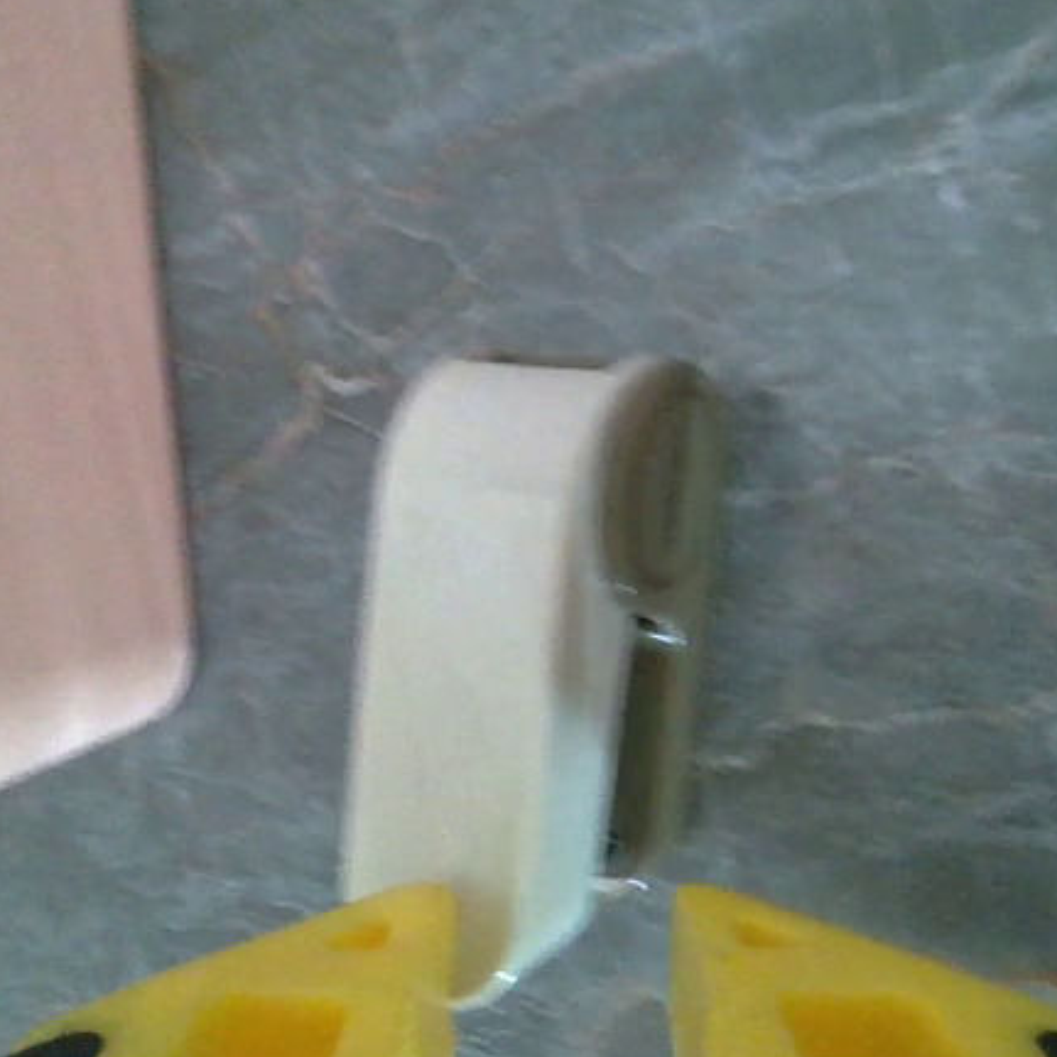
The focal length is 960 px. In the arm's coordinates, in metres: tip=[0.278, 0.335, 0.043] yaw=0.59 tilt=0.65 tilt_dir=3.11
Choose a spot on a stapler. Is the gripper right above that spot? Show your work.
Stapler: at (506, 727)
Spot straight below the gripper: (572, 931)
Offset right in the picture: about -0.001 m
Offset up in the picture: about 0.022 m
Picture right, in the arm's axes = (cos(yaw), sin(yaw)) = (cos(0.59), sin(0.59)) = (0.831, 0.556)
Picture up, in the arm's axes = (-sin(yaw), cos(yaw)) = (-0.556, 0.831)
Move = offset right * picture right + offset up * picture up = -0.001 * (0.831, 0.556) + 0.022 * (-0.556, 0.831) = (-0.013, 0.018) m
Goal = tip + move = (0.278, 0.335) + (-0.013, 0.018) = (0.265, 0.353) m
Length of the move = sqrt((-0.013)^2 + 0.018^2) = 0.022 m
Lined up (within 0.02 m)? 0.022 >= 0.02, so no
